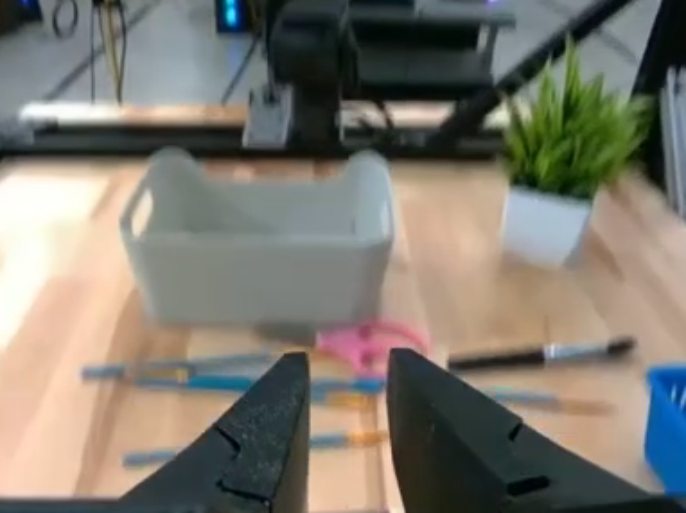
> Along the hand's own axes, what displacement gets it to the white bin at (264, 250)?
It's 3.2 centimetres left, 6.6 centimetres down and 28.4 centimetres forward in the gripper's frame.
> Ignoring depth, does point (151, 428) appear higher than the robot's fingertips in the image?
No.
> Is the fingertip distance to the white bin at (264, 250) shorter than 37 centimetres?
yes
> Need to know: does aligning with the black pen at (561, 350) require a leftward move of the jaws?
no
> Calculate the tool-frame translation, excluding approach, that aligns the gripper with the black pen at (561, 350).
The in-plane displacement from the gripper axis to the black pen at (561, 350) amounts to 17.4 centimetres right and 13.3 centimetres down.
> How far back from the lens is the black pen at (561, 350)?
I'd estimate 40.4 centimetres.
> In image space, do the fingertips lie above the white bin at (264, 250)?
No.
